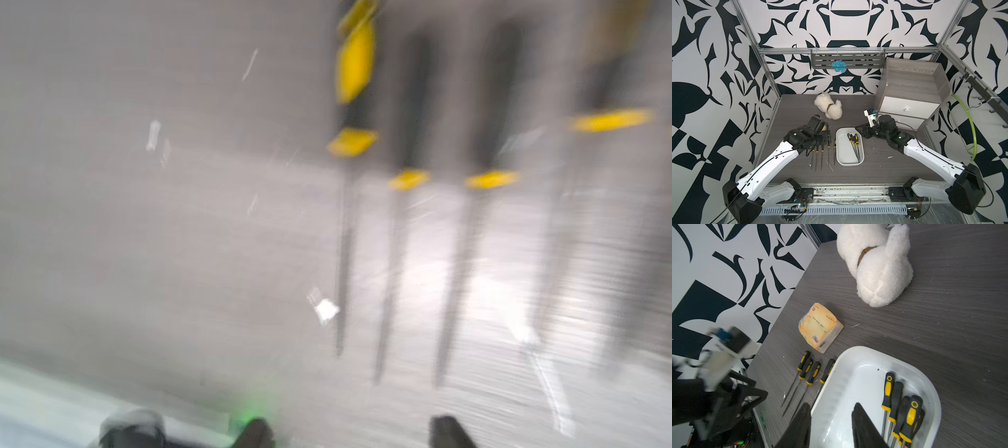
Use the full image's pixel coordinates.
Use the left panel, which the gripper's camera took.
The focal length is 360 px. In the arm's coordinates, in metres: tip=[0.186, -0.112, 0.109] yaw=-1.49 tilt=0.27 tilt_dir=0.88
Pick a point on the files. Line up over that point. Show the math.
Files: pixel (406, 181)
Spot straight below the gripper: (382, 285)
Error right in the image ≈ 0.010 m
Error up in the image ≈ 0.052 m
Image right, in the arm's axes = (cos(yaw), sin(yaw)) = (cos(-1.49), sin(-1.49)) = (0.081, -0.997)
Image up, in the arm's axes = (-sin(yaw), cos(yaw)) = (0.997, 0.081)
Move = error right · image right + error up · image up = 0.010 · (0.081, -0.997) + 0.052 · (0.997, 0.081) = (0.053, -0.006) m
Target = tip + move = (0.186, -0.112) + (0.053, -0.006) = (0.239, -0.118) m
Distance to move = √(0.053² + (-0.006)²) = 0.053 m
Lined up to begin with (within 0.02 m)? 0.053 ≥ 0.02, so no
